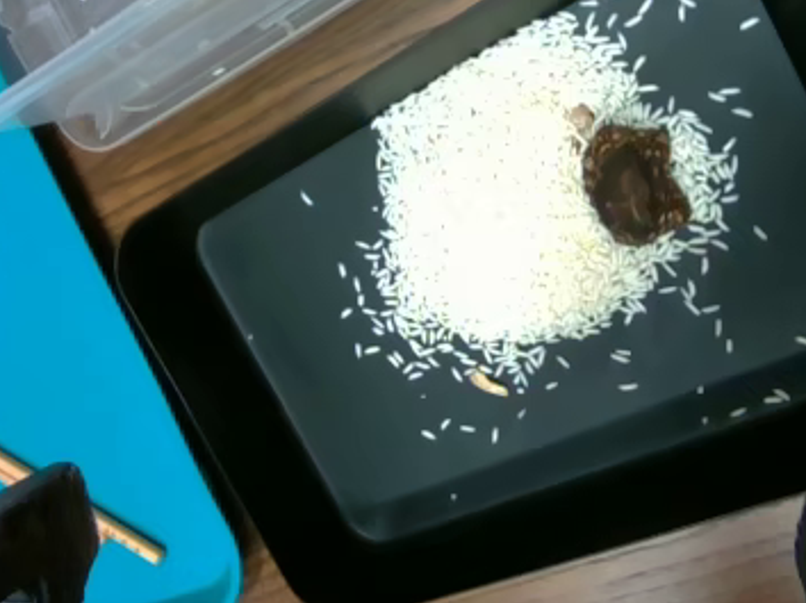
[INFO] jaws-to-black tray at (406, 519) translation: left 17 mm, down 182 mm and forward 176 mm
